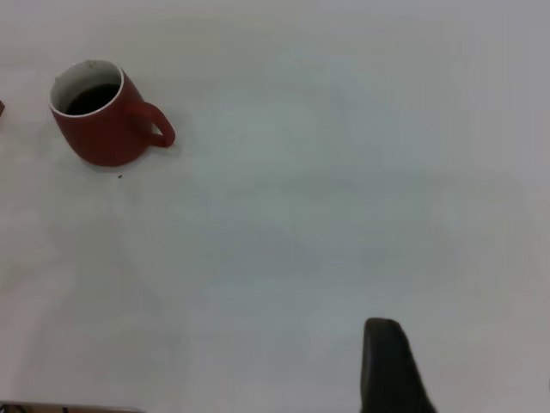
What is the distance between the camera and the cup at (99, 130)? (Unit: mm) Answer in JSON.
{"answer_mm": 536}
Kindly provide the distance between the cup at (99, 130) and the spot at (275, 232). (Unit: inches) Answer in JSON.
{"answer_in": 8.2}
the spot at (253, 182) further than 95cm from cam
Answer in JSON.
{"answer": false}
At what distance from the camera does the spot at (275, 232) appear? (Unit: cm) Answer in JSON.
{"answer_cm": 53.3}
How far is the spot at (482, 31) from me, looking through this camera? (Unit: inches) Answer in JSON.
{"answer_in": 25.7}
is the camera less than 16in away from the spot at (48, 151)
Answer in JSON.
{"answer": false}
